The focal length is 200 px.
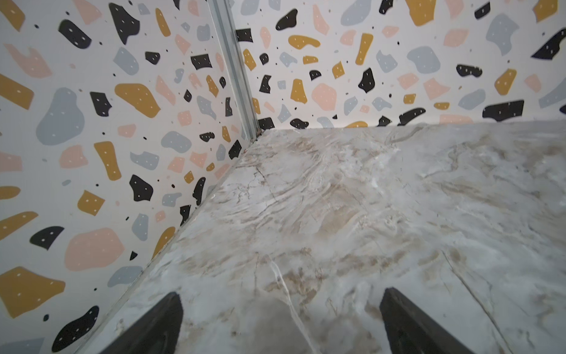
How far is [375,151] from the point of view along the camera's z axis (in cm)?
37.2

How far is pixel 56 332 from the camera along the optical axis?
0.221 m

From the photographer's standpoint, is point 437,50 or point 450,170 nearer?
point 450,170

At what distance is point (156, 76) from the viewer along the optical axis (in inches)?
13.31

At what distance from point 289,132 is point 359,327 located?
402 mm

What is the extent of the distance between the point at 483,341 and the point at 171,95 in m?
0.475

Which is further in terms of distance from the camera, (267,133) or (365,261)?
(267,133)

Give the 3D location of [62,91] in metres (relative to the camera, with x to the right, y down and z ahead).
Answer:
(-0.252, -0.091, 0.236)

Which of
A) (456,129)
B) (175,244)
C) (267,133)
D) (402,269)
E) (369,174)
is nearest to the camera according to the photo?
(402,269)

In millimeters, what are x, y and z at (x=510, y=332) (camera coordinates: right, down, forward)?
(171, 109, 150)

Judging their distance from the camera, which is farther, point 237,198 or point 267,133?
point 267,133

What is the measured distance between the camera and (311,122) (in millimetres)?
531

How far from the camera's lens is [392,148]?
370mm

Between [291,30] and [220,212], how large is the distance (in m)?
0.373

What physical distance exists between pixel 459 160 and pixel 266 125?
423 millimetres

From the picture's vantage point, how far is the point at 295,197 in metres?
0.314

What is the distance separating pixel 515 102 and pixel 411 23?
0.234 m

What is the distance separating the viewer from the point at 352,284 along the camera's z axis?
197 millimetres

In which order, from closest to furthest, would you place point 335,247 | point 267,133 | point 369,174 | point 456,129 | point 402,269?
1. point 402,269
2. point 335,247
3. point 369,174
4. point 456,129
5. point 267,133

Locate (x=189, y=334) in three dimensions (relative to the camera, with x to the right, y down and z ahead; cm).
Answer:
(-8.9, 14.1, 18.7)

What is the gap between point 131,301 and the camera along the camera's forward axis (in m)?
0.224

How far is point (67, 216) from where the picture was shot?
23.6cm

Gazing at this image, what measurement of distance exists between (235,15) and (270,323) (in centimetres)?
53.1
